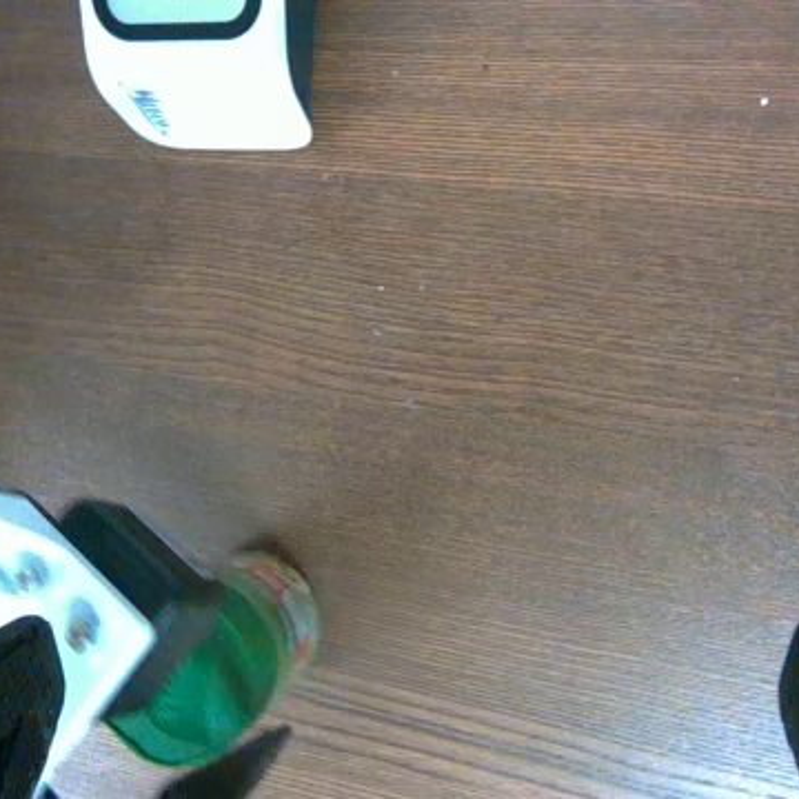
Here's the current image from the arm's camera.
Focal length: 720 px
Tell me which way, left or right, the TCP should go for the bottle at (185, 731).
Left.
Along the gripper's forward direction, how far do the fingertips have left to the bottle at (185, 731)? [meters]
0.110 meters.
